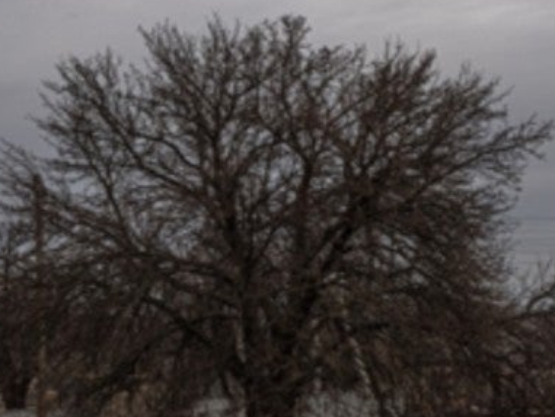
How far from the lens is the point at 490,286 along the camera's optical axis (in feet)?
100

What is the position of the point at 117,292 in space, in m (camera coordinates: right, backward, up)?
(-3.01, -30.37, -1.57)

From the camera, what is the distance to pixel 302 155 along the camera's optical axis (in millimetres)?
30451

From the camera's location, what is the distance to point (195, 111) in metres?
30.9

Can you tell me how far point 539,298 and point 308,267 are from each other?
4568mm

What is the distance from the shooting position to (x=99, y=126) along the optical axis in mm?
31511

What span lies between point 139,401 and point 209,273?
134 inches

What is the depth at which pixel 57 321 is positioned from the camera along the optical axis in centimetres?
3120

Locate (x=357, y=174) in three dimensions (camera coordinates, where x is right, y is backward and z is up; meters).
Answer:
(1.48, -30.03, 0.63)

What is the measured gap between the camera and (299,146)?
30.5 m

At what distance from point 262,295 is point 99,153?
4.46 meters

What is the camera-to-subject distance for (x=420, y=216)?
99.0 feet

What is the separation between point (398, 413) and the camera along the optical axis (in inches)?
1192

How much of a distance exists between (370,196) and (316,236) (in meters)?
1.45

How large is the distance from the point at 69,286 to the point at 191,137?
3.68m

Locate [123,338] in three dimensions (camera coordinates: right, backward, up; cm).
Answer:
(-292, -3058, -246)

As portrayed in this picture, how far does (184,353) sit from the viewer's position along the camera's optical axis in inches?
1224

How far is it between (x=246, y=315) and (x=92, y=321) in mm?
3033
